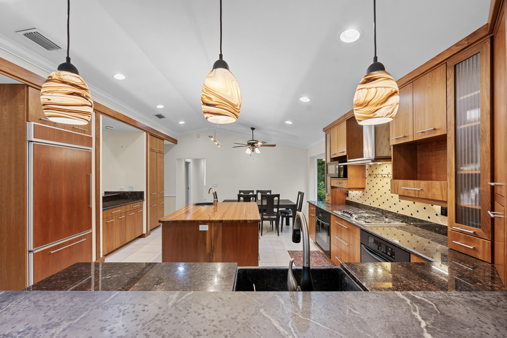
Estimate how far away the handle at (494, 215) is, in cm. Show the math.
Opposite edges: (488, 213), (504, 215)
True size ≈ 9.3 cm
Size in pixels = √((504 - 488)² + (215 - 213)²) = 16 px
Focal length ≈ 200 px
Depth = focal length × true size / size in pixels = 200 × 9.3 / 16 = 116.3 cm
